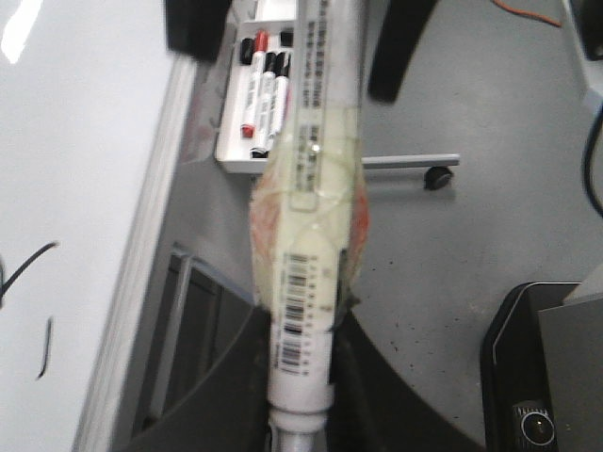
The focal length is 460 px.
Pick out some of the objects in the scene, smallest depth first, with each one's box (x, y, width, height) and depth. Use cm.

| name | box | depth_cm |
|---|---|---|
| whiteboard | [0, 0, 172, 452] | 28.8 |
| white marker tray | [215, 21, 79, 152] | 47.9 |

